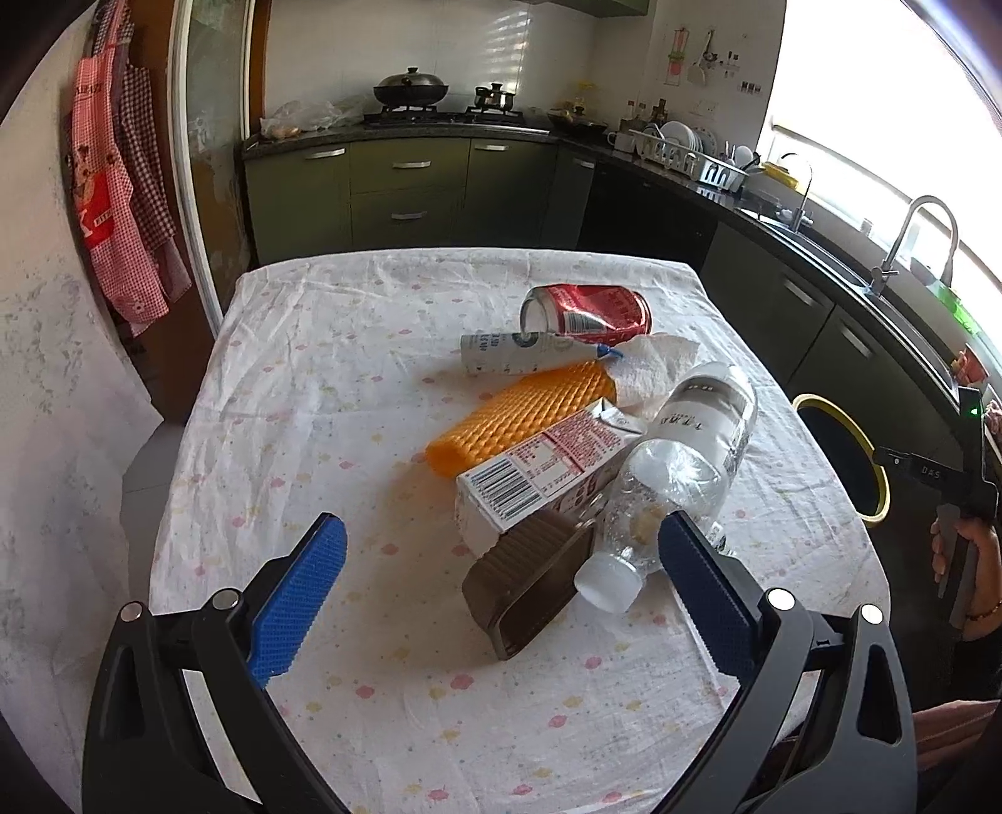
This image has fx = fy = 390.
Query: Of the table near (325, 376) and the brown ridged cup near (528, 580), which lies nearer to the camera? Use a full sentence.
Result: Measured from the camera, the closer of the table near (325, 376) and the brown ridged cup near (528, 580) is the brown ridged cup.
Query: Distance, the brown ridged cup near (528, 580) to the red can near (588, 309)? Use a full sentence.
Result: The distance separating the brown ridged cup near (528, 580) and the red can near (588, 309) is roughly 23.7 cm.
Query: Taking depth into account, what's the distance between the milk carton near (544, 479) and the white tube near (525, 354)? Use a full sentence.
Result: distance from the milk carton near (544, 479) to the white tube near (525, 354) is roughly 12.4 cm
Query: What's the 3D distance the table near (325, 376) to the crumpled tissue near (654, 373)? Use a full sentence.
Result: From the table near (325, 376) to the crumpled tissue near (654, 373) it is 26.1 cm.
